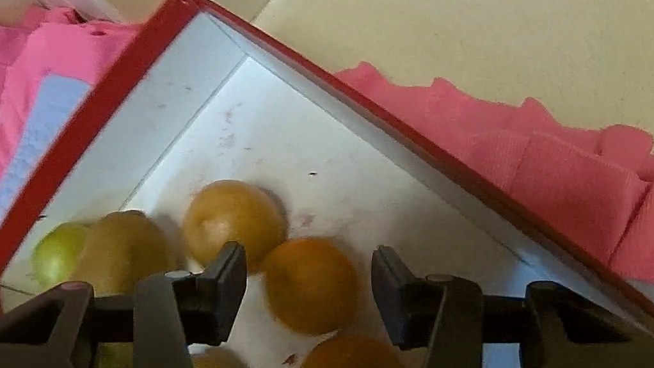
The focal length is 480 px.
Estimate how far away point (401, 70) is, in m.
0.28
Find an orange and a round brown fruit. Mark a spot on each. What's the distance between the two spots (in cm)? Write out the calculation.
Orange: pixel (308, 280), depth ≈ 16.2 cm
Round brown fruit: pixel (227, 211), depth ≈ 19.0 cm
Gap in the image plane ≈ 3.9 cm
Depth gap = 19.0 - 16.2 = 2.8 cm
Total distance = √(gap in the image plane² + depth gap²) = √(3.9² + 2.8²) = 4.8 cm
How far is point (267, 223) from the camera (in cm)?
19.3
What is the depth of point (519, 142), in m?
0.19
